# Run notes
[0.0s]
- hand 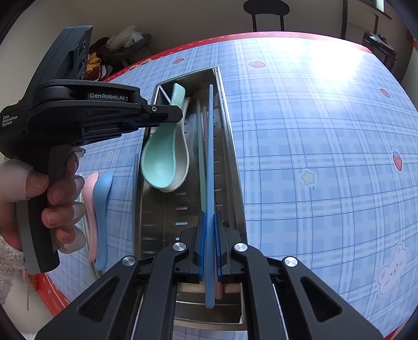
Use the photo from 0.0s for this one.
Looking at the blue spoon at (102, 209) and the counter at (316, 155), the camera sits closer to the counter.
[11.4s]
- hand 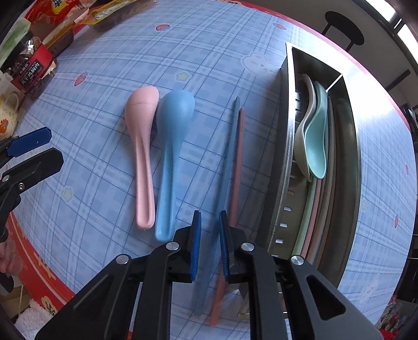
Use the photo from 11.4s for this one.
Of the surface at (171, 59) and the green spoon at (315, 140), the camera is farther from the surface at (171, 59).
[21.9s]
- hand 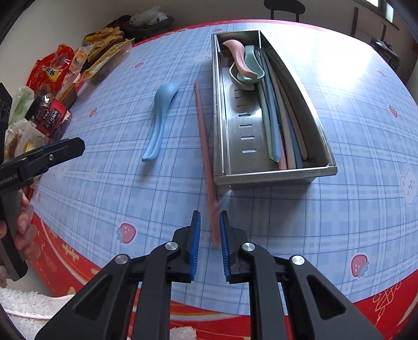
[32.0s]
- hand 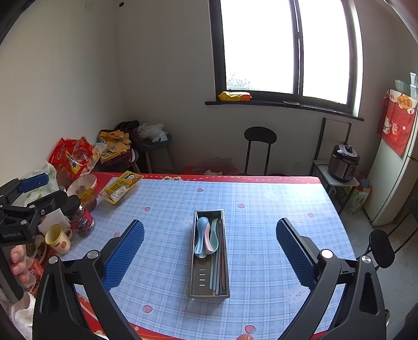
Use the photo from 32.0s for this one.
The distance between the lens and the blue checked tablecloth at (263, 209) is 556 mm.
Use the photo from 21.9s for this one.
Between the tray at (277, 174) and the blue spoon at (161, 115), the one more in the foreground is the tray.
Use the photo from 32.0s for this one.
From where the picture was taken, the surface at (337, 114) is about 1097 mm away.
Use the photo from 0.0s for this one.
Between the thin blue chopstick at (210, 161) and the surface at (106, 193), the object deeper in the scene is the surface at (106, 193).
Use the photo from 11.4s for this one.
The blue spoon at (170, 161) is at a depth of 138 mm.
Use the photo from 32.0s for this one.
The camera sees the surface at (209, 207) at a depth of 583 mm.
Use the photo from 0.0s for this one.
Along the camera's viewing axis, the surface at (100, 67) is 608 mm out.
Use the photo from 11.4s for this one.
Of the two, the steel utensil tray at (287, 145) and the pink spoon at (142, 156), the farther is the pink spoon.
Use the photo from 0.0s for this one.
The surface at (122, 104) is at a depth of 98 mm.
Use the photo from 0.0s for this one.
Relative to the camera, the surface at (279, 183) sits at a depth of 150 mm.
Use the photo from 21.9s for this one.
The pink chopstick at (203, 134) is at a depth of 180 mm.
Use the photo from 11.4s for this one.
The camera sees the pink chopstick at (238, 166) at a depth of 143 mm.
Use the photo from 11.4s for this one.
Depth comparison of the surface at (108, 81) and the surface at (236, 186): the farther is the surface at (108, 81).
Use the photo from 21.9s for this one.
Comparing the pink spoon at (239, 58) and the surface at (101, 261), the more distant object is the pink spoon at (239, 58).
